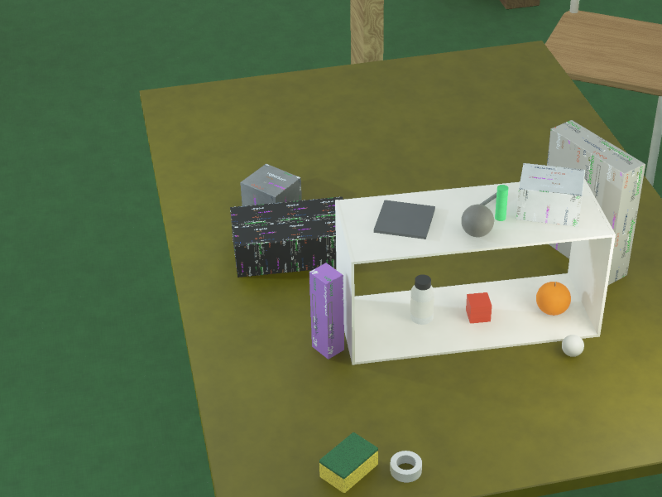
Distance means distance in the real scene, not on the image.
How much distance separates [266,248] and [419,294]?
12.95 inches

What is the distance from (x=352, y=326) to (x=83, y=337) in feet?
5.14

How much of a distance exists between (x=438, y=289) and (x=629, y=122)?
226.9 centimetres

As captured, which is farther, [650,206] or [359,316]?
[650,206]

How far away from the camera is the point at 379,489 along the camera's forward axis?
1.97 metres

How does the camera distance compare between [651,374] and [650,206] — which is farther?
[650,206]

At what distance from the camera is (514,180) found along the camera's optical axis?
104.87 inches

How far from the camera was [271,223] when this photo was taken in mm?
2423

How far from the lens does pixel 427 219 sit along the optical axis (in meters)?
2.15

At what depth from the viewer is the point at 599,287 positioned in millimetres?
2212

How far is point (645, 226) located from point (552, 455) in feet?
2.26

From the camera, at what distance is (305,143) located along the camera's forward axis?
2.80 meters

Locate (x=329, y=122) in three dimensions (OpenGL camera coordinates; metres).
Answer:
(-0.003, 0.296, -2.868)

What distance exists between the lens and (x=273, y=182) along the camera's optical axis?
8.366ft

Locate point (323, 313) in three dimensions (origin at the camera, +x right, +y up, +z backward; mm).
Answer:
(-14, -115, -2163)

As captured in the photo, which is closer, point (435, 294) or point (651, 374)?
point (651, 374)

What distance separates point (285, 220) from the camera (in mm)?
2429
